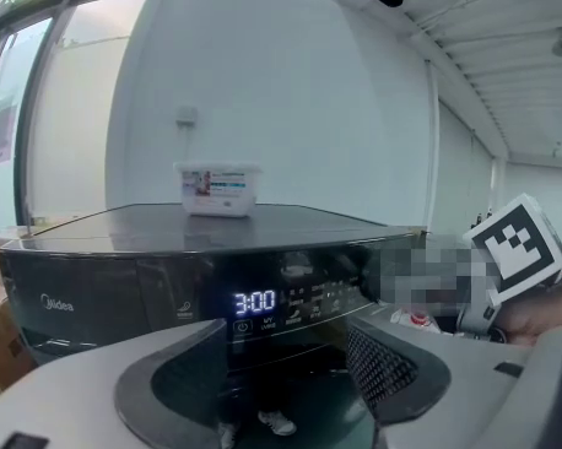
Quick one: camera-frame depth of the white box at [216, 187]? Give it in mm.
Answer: Looks like 314 millimetres.
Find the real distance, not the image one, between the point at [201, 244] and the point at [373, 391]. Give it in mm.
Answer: Approximately 163 millimetres.
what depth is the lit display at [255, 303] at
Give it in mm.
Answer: 162 millimetres from the camera.
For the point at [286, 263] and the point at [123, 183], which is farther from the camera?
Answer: I'd go with the point at [123, 183].
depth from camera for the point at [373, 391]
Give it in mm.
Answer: I'd estimate 57 millimetres.
